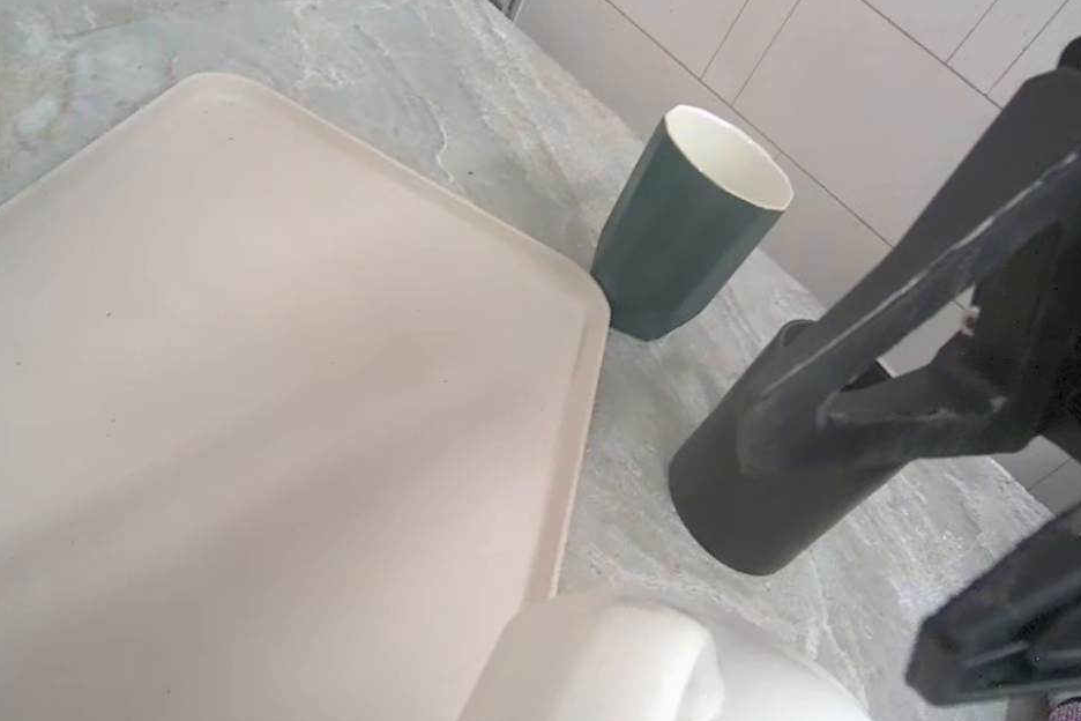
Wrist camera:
Before the grasp: does the black cylindrical cup at <702, 200> fit within a 4 cm grip aperture? Reply YES or NO.

NO.

I'd like to know the distance between the dark cylinder at <748, 518> and the pale pink plastic tray at <24, 629>. Answer in cm. Round it.

29 cm.

Which object lies further away from the lens, the pale pink plastic tray or the black cylindrical cup at <702, 200>?

The black cylindrical cup.

